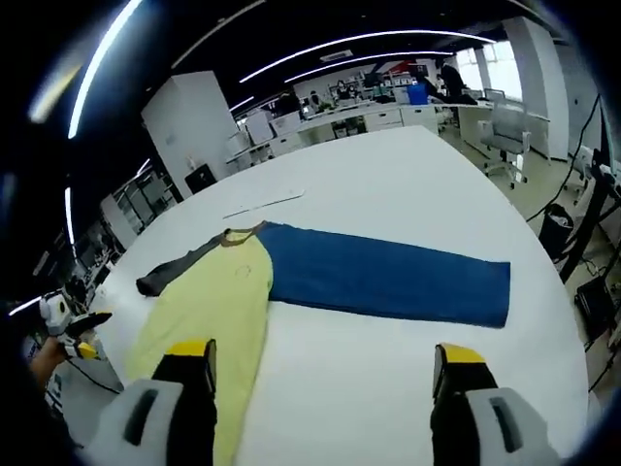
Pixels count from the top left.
Query: Figure out the depth difference between the spot at (170,309) and the closer spot at (294,301)
A) 0.632 m
B) 0.081 m
C) 0.161 m
D) 0.319 m
Result: B
Query: Say which is nearer to the lens: the spot at (394,308) or the spot at (343,182).
A) the spot at (343,182)
B) the spot at (394,308)
Result: B
Query: Camera-to-spot at (397,257) range?
A) 0.459 m
B) 0.242 m
Result: B
Query: What's the range from the camera to the spot at (460,158)?
A) 0.406 m
B) 0.796 m
C) 1.560 m
Result: A
Query: How far away from the viewer does the spot at (321,169) sit?
A) 0.604 m
B) 1.221 m
C) 2.467 m
Result: A
Query: Between the spot at (460,158) and the spot at (394,308), how far is it?
A) 0.465 m
B) 0.276 m
Result: A
